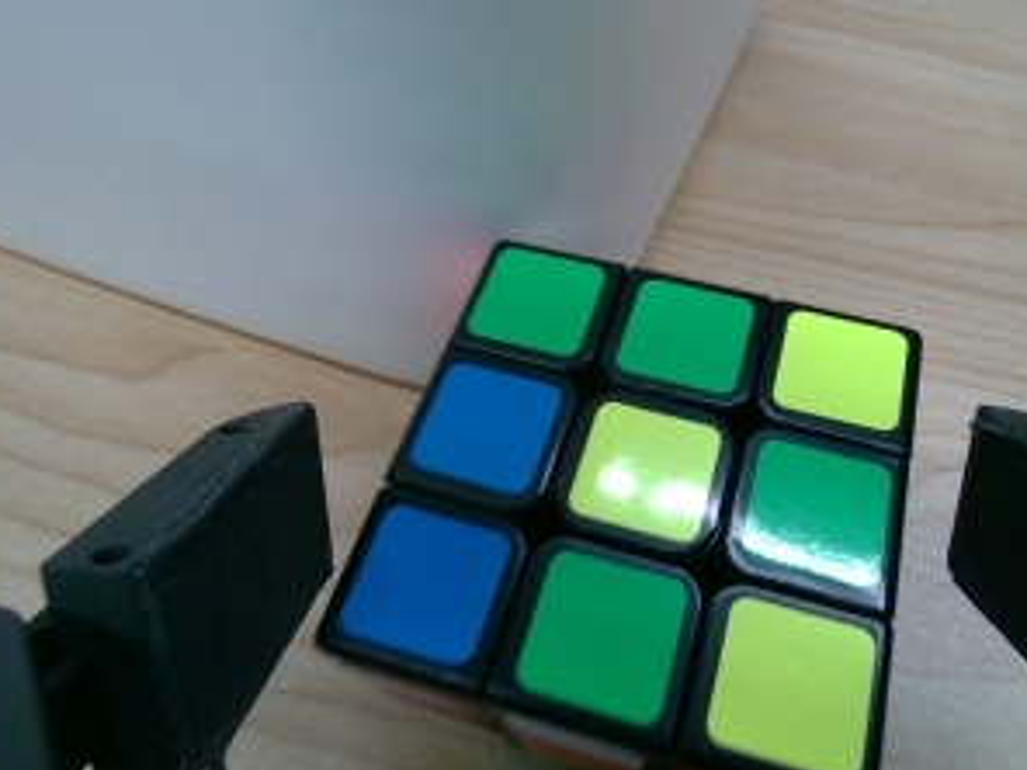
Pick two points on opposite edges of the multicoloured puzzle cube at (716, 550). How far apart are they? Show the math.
True size ≈ 5.5 cm
Endpoints: (389, 478), (893, 590)
Apparent size = √((893 - 389)² + (590 - 478)²) = 516 px
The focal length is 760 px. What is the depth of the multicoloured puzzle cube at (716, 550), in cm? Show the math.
Depth = focal length · true size / apparent size = 760 · 5.5 / 516 = 8.1 cm
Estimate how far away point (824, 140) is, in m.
0.190
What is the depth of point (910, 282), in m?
0.167
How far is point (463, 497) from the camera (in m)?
0.083
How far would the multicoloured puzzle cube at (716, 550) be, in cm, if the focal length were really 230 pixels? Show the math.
Depth = focal length · true size / apparent size = 230 · 5.5 / 516 = 2.5 cm
